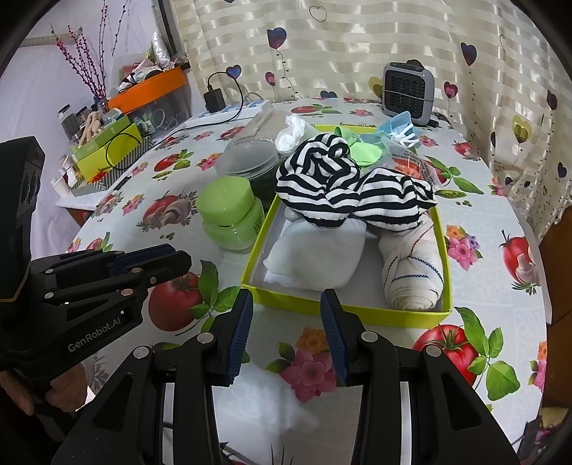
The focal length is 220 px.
- Quick one: the green jar narrower than 8.2 centimetres? Return a boolean.
- true
- which way must the white cloth near (412, 275) travel sideways to end up centred in the photo?
- left
- which direction does the striped cloth near (320, 184) need to be dragged to reach the white cloth near (412, 275), right or left?
- right
